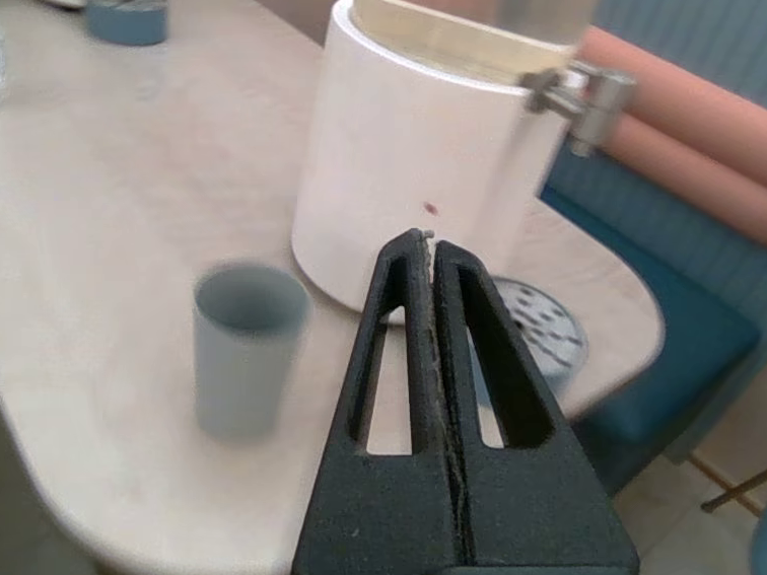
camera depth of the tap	0.478 meters
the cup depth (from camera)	0.413 meters
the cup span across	0.068 meters
